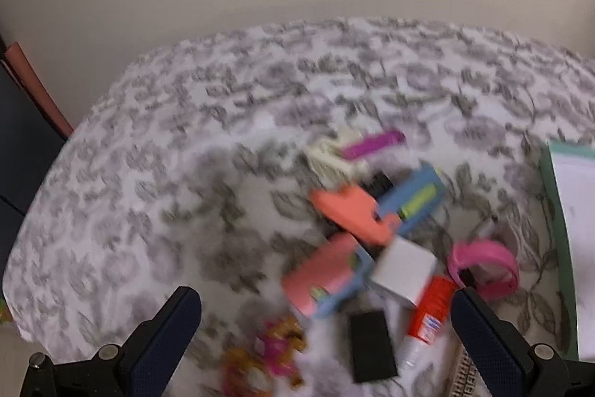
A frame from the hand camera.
> Distance of the white cube at x=403, y=269 relative to the purple marker at x=374, y=145 (cm)?
12.6 centimetres
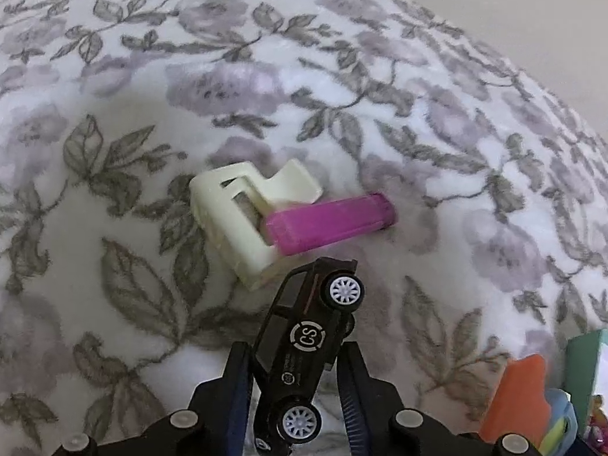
> Distance of the floral blanket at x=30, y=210 relative to the purple lighter at x=331, y=225 (cm)?
16.0 centimetres
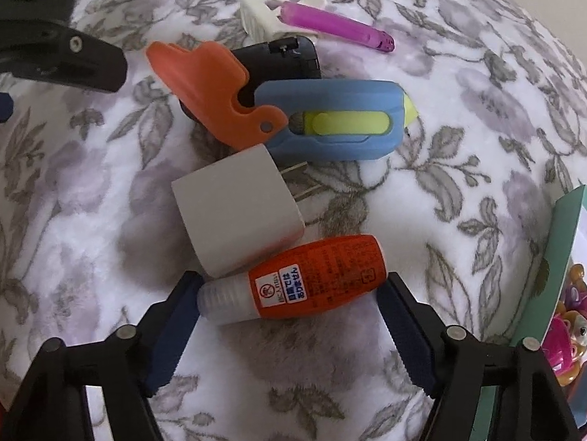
> Distance of the black toy car at x=279, y=56 relative to the magenta pen at x=338, y=27 (cm)?
5.3 centimetres
